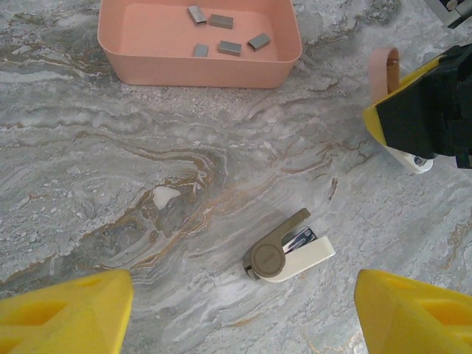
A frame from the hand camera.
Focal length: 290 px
sideways + vertical offset from gripper axis to the tray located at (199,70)
left by 4.0 centimetres, up by 4.7 centimetres

Please say whether the staples lies to the right of the robot's hand.
no

How far must the jaws travel forward to reach the level of the tray?
20.7 centimetres

Looking through the gripper camera, what's the vertical distance between the gripper's aim line and the staples?
up by 6.3 centimetres

